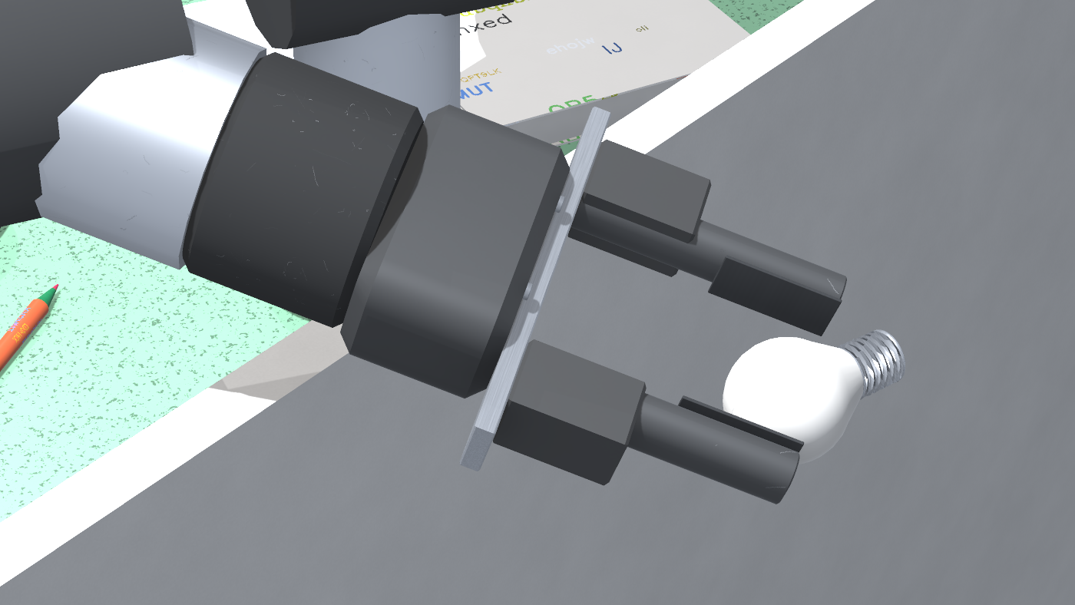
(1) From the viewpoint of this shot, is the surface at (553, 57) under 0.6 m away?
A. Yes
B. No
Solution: B
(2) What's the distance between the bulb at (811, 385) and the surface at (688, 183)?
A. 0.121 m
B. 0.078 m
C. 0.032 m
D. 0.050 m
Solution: B
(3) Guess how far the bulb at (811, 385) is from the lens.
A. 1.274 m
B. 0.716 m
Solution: B
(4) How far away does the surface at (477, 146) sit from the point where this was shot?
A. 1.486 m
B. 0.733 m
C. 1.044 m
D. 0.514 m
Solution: B
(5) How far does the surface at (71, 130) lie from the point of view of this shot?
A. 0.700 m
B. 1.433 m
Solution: A
